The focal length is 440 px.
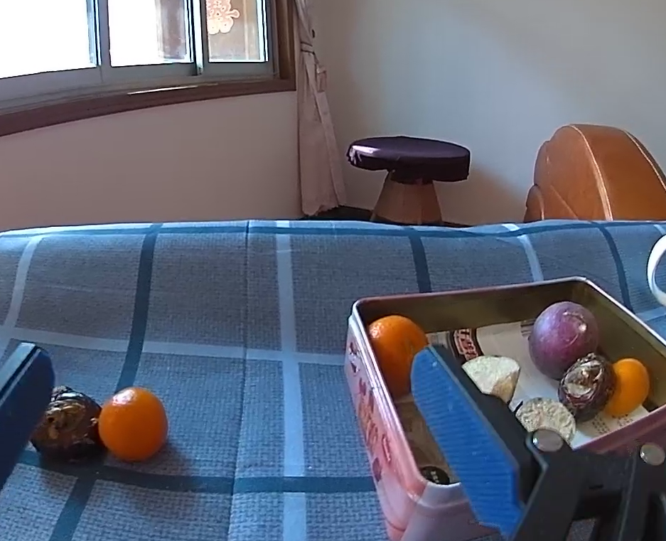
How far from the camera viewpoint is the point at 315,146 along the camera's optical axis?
231.1cm

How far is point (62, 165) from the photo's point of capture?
1037 mm

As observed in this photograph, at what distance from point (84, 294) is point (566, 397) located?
1.101 feet

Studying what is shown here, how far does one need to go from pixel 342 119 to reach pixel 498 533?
2528mm

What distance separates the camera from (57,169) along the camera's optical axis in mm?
1021

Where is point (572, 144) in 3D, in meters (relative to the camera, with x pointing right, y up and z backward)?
(0.862, 0.397, -1.312)

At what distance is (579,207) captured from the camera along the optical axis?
1.26m

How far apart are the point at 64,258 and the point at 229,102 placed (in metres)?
1.61

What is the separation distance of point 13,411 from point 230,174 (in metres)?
1.85

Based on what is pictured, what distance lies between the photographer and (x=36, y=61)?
939 mm

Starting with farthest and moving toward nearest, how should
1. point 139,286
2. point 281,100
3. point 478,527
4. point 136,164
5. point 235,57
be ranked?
1. point 281,100
2. point 235,57
3. point 136,164
4. point 139,286
5. point 478,527

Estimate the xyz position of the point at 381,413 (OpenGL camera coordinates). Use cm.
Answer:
(2.5, -6.6, -19.5)

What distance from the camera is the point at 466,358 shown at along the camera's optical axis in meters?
0.29

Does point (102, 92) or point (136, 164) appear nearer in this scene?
point (102, 92)

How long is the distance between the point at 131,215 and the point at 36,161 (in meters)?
0.42

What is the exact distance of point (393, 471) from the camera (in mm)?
172

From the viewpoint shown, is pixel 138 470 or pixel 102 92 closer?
pixel 138 470

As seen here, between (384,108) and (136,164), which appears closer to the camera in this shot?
(136,164)

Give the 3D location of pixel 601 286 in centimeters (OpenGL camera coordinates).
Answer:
(24.7, -2.1, -34.0)

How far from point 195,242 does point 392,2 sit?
235.7cm

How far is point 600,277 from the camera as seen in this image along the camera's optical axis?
343mm

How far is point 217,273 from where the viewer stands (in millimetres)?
309

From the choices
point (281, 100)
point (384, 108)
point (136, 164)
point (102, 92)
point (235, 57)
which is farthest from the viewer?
point (384, 108)
